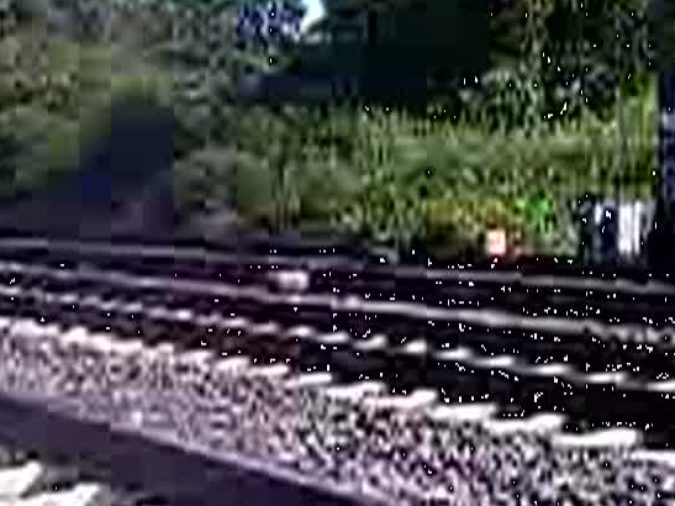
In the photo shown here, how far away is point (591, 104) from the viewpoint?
5135cm

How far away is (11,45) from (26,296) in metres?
44.4

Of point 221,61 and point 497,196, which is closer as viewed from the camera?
point 497,196

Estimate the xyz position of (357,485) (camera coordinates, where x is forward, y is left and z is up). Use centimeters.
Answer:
(906, -7, -86)

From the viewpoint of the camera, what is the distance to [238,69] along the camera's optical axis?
66.4 metres

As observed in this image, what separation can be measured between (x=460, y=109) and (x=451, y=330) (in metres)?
34.9

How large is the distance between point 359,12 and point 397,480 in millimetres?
47547

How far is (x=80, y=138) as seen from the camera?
185 feet

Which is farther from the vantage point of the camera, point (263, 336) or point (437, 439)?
point (263, 336)

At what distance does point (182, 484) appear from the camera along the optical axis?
9.10m

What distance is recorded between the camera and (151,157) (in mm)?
53168

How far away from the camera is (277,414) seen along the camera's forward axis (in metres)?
12.4

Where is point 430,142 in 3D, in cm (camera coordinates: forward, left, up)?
(4492, -169, 202)

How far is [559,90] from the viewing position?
5165 centimetres

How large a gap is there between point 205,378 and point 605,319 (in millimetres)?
4989

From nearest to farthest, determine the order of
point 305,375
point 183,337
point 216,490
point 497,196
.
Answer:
point 216,490, point 305,375, point 183,337, point 497,196

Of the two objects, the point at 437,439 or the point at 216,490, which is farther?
the point at 437,439

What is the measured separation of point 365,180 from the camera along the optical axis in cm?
4272

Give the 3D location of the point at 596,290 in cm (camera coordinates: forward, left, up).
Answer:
(2097, -222, -32)

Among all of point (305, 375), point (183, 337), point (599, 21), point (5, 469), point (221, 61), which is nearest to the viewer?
point (5, 469)

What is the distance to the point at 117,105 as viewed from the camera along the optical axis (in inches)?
2231

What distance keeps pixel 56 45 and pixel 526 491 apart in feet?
187

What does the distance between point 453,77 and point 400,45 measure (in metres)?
1.96
